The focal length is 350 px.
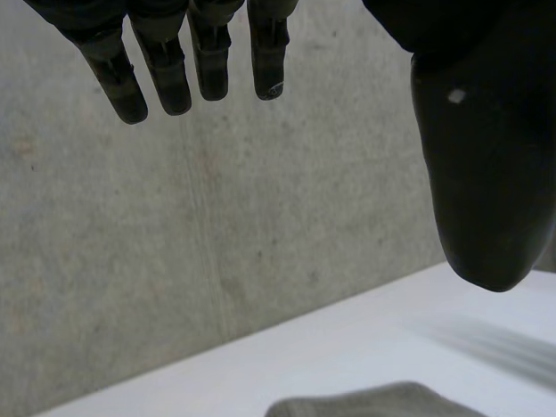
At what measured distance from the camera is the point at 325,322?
2.291 ft

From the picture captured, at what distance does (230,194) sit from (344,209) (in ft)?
0.884

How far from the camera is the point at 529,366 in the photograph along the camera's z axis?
47.7 cm

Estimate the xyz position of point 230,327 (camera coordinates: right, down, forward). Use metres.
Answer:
(-0.092, 0.229, 0.672)

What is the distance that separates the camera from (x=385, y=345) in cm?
59.7

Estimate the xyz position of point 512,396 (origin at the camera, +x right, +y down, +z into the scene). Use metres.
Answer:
(0.296, 0.236, 0.434)

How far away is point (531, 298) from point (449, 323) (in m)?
0.174

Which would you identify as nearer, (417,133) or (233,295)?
(233,295)

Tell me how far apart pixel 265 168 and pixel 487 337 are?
0.491 meters

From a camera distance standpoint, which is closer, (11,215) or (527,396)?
(527,396)

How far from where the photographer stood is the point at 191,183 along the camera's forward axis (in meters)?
0.641

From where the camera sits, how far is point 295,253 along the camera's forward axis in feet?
2.412

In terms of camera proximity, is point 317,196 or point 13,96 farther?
point 317,196

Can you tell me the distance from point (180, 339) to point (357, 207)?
0.467 m

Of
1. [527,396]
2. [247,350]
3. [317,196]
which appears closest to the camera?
[527,396]

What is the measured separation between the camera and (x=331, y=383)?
0.520m

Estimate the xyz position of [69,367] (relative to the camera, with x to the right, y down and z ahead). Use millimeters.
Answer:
(-334, 255, 554)

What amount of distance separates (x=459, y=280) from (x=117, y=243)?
28.35 inches

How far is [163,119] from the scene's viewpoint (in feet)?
2.028

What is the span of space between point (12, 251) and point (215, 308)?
0.337 m

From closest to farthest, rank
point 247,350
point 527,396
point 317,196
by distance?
point 527,396 < point 247,350 < point 317,196

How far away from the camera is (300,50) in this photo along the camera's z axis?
2.425ft

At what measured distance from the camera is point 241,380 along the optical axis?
0.546 metres
